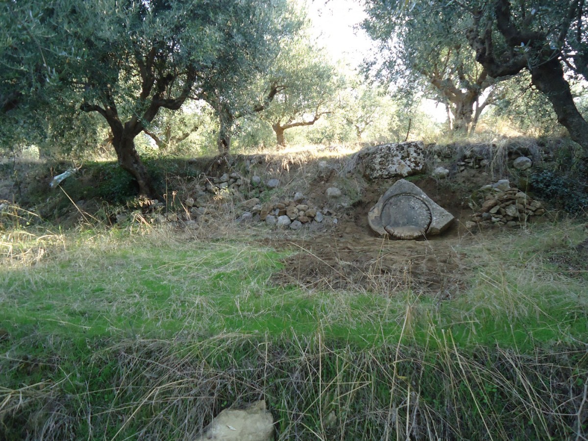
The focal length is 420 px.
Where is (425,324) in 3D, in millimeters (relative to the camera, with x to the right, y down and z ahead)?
(1167, 922, 3734)

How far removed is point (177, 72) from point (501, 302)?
8221 mm

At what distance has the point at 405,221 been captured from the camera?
27.0ft

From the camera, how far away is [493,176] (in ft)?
30.5

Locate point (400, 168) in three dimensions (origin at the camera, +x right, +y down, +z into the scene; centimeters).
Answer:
(251, -123, 991)

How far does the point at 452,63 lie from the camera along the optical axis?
1064cm

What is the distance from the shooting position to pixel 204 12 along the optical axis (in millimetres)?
8352

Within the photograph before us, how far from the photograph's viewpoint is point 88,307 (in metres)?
4.50

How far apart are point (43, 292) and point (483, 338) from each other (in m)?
4.77

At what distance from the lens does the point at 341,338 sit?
3.63 meters

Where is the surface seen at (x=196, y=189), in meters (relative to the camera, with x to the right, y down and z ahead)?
(-2.68, -0.85, 11.52)

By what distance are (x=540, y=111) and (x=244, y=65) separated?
655 centimetres

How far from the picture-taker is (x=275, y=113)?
1599 centimetres

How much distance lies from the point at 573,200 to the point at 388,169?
12.3ft

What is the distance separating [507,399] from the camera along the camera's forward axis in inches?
127

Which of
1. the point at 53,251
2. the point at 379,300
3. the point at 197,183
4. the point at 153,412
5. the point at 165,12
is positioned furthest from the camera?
the point at 197,183

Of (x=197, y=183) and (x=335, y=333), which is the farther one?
(x=197, y=183)

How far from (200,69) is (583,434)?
870 cm

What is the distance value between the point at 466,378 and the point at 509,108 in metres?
8.15

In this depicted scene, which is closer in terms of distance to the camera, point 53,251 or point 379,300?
point 379,300

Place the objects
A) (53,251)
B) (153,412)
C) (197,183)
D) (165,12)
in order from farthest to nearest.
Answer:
1. (197,183)
2. (165,12)
3. (53,251)
4. (153,412)

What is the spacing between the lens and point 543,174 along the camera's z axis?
8.66m

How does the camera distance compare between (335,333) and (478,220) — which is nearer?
(335,333)
